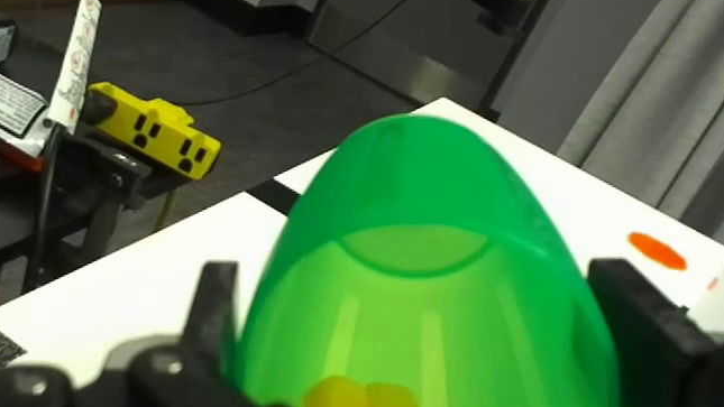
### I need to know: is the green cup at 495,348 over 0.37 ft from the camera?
Yes.

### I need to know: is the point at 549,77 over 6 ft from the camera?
Yes.

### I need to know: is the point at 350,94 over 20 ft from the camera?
No.

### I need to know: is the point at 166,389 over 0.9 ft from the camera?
No.

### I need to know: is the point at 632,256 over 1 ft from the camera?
Yes.

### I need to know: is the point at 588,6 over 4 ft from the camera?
Yes.

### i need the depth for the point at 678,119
About 7.5 ft.

